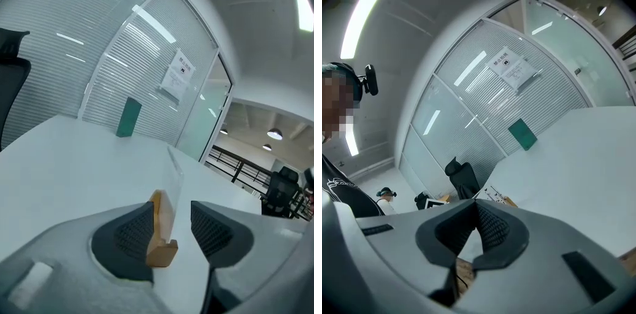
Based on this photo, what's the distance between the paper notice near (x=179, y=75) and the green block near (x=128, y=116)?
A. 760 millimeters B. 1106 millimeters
A.

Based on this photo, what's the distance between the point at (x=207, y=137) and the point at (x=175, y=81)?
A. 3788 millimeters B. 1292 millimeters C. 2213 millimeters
B.

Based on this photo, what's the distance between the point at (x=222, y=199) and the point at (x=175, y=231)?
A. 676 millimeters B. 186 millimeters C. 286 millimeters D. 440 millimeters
C.

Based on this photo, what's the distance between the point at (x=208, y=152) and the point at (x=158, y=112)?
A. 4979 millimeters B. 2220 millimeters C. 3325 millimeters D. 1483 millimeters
D.

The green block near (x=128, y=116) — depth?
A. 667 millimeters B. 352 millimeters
A.

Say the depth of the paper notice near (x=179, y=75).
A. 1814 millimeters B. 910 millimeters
B.

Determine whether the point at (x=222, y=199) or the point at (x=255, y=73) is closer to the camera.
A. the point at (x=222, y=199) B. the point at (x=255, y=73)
A.

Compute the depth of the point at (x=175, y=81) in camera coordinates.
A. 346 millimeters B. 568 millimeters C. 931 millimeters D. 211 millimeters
C.

